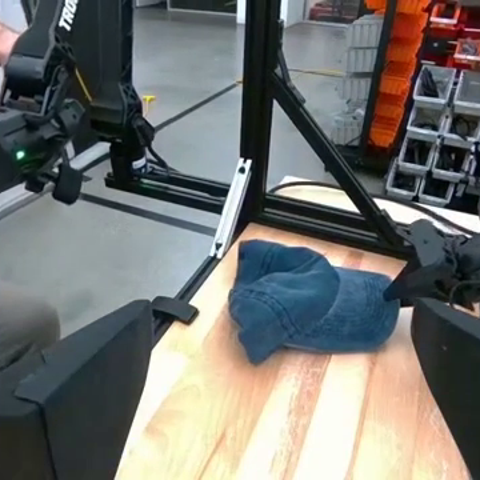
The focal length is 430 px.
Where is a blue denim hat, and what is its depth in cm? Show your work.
Position in the image: (308, 306)
Edges: (229, 297), (393, 325)
Size in the image = √((393 - 229)² + (325 - 297)²) = 166 px
Actual size ≈ 18.9 cm
Depth = focal length × actual size / size in the image = 430 × 18.9 / 166 = 49.0 cm
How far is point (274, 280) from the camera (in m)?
0.492
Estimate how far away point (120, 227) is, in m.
2.155
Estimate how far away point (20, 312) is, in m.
0.708
